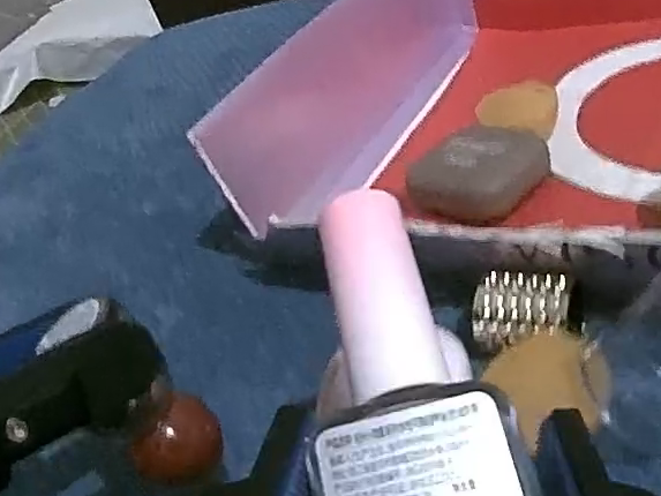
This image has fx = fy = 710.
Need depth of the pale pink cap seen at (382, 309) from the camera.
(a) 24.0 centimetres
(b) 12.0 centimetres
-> b
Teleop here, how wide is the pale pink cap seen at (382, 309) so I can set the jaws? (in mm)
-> 16 millimetres
